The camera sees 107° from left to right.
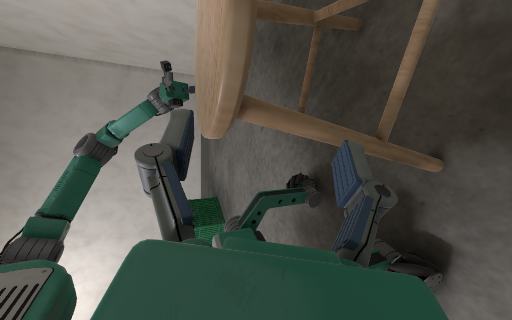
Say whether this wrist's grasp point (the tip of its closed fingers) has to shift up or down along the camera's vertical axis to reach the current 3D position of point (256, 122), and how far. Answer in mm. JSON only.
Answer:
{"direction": "up", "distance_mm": 43}

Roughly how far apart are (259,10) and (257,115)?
0.257 meters

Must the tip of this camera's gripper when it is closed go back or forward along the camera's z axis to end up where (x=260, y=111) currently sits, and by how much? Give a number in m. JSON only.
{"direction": "forward", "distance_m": 0.133}

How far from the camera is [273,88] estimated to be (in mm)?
1017

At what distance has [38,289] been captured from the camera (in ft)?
1.297

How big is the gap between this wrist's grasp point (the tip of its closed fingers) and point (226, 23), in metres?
0.127

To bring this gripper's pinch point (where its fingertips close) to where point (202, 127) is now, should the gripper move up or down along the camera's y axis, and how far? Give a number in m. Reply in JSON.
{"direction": "up", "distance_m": 0.044}

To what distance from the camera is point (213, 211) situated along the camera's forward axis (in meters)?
2.195

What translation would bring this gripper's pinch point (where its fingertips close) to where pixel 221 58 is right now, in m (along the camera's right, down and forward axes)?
(-0.042, -0.089, 0.061)

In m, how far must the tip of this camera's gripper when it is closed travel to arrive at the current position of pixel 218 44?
0.141

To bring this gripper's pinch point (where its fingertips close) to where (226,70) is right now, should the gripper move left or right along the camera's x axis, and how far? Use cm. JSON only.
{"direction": "left", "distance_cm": 3.7}

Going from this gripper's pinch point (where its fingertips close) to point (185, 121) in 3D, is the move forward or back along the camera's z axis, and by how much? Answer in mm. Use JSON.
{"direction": "back", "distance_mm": 19}

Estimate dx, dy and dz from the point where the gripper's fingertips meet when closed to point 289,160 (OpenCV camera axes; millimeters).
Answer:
(149, 13, 763)

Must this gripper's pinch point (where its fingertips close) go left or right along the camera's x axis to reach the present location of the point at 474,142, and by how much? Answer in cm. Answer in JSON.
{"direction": "right", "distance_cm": 38.3}

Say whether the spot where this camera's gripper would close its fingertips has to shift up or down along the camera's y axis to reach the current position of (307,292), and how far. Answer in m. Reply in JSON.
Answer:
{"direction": "down", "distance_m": 0.038}

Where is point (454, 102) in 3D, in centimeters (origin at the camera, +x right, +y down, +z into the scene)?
(37.9, -11.0, 36.3)

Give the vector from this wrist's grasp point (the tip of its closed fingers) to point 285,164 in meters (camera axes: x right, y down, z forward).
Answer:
(0.135, 0.033, 0.795)

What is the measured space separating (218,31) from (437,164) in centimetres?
45.4

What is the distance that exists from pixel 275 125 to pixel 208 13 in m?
0.180

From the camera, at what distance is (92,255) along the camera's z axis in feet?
8.548
